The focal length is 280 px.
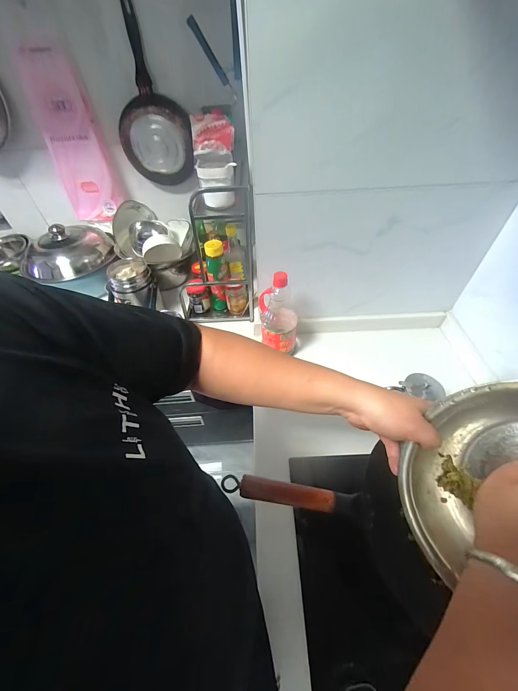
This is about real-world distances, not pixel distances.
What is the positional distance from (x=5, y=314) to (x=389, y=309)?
33.80 inches

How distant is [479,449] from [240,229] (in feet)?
3.50

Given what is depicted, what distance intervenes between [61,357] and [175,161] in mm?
1042

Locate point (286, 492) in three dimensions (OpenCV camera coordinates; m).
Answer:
(0.042, 0.224, 0.428)

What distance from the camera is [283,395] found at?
1.148 ft

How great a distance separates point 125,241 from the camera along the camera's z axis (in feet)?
3.64

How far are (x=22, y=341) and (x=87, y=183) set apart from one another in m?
1.12

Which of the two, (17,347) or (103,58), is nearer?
(17,347)

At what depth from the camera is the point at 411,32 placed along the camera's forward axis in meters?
0.49

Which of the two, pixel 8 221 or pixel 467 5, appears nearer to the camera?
pixel 467 5

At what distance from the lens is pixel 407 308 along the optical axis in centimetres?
83.8

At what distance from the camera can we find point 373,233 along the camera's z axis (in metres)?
0.68

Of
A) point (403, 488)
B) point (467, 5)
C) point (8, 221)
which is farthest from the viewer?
point (8, 221)

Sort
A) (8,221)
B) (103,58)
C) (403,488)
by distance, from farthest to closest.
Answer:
(8,221) → (103,58) → (403,488)

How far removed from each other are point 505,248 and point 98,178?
1287mm

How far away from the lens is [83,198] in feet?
3.53

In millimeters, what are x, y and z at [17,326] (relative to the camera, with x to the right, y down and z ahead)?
(-170, -14, 197)

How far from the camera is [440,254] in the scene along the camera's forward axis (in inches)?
28.10

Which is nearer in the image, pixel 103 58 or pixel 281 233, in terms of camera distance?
pixel 281 233

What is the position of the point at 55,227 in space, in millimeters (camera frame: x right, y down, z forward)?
(-733, -428, 1012)

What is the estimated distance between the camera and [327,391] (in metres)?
0.34

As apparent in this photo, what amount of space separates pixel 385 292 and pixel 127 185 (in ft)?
3.39

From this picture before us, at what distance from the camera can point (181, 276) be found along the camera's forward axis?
3.611ft
